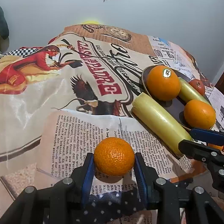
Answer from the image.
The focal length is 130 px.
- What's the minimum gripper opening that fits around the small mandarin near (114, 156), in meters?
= 0.035
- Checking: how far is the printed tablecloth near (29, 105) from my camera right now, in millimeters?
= 162
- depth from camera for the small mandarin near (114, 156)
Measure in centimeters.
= 9.9
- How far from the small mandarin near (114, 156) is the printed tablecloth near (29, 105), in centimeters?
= 14.9
